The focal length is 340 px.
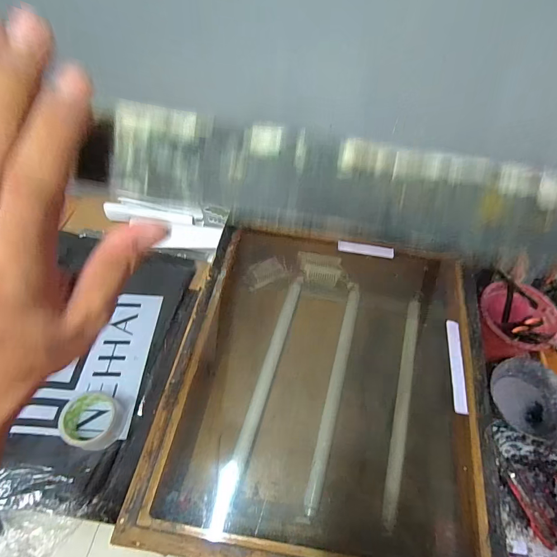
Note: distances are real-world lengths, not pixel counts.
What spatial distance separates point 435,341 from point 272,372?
34.9 centimetres

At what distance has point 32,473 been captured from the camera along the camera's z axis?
0.527 meters

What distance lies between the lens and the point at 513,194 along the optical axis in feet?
0.493

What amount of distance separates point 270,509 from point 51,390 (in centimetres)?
44.9

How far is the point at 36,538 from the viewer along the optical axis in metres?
0.504

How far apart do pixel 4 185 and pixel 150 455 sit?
0.433 meters

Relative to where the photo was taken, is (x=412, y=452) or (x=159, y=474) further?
(x=412, y=452)

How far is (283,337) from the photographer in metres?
0.672

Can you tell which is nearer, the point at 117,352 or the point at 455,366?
the point at 455,366

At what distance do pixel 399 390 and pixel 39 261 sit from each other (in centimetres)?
60.0

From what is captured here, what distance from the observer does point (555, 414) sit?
62.1 centimetres

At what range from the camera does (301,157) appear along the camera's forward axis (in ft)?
0.519

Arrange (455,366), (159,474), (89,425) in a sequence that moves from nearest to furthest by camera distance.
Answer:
(159,474)
(455,366)
(89,425)

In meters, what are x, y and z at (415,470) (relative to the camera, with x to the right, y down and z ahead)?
(0.251, 0.352, 0.578)

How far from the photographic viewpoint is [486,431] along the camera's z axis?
0.488m

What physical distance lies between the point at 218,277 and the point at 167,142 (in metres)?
0.488

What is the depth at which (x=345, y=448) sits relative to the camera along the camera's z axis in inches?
23.02

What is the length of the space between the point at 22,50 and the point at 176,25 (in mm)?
603

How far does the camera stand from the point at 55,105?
0.471 feet

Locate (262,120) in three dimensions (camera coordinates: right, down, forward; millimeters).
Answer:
(-28, -298, 701)

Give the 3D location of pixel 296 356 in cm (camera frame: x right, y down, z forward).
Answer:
(3.9, 16.5, 69.3)

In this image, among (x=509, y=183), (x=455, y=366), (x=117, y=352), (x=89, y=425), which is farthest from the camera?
(x=117, y=352)
